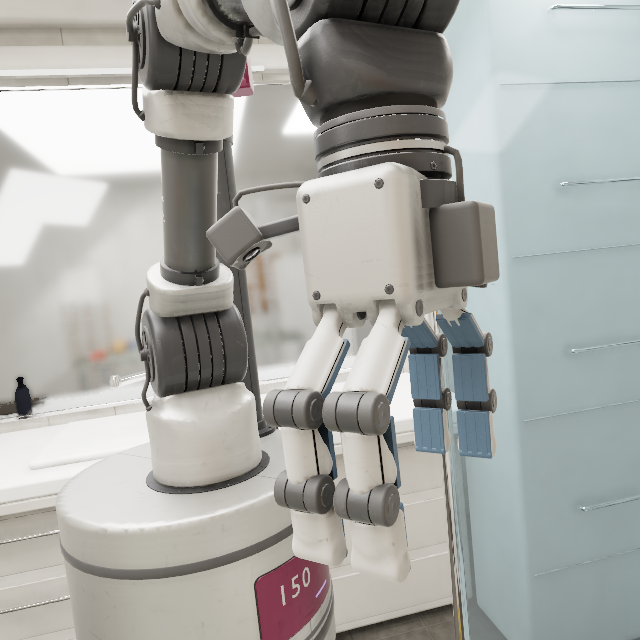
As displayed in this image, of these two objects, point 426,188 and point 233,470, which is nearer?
point 426,188

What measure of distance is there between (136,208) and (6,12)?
937 millimetres

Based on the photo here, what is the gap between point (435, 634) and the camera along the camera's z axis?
6.721 ft

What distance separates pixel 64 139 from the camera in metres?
2.378

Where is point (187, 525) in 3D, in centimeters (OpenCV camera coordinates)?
(-13.9, 21.5, 54.1)

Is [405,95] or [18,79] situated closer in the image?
[405,95]

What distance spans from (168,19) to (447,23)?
279 millimetres

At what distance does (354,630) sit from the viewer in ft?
6.952

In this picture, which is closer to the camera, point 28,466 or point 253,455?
point 253,455

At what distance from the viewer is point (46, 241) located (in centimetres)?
238.9

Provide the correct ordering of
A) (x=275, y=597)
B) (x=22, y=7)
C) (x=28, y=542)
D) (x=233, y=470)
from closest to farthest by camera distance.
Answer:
1. (x=275, y=597)
2. (x=233, y=470)
3. (x=28, y=542)
4. (x=22, y=7)

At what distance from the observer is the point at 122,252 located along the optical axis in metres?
2.464

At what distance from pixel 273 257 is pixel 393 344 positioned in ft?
8.062

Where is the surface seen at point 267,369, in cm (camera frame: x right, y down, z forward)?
(-27.0, 25.4, 265.4)

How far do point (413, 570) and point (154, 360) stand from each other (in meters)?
1.892

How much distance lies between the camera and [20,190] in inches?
92.59

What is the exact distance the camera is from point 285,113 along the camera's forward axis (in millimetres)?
2589

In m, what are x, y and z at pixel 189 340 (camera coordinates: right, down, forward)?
(-0.156, 0.024, 0.617)

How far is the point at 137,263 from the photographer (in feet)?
8.145

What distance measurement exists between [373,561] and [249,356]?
2.058 ft

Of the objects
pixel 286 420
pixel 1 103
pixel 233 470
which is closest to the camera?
pixel 286 420

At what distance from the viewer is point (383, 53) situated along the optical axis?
0.218 m

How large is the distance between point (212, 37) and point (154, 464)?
0.484 meters
